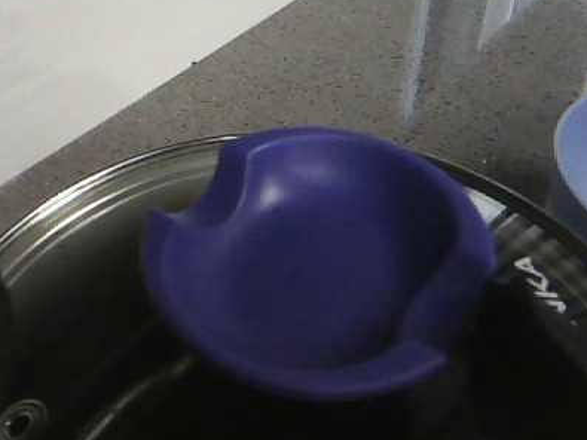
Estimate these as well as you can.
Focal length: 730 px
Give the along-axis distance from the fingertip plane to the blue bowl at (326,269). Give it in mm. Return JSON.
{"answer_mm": 16}
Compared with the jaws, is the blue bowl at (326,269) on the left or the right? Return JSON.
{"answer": "right"}
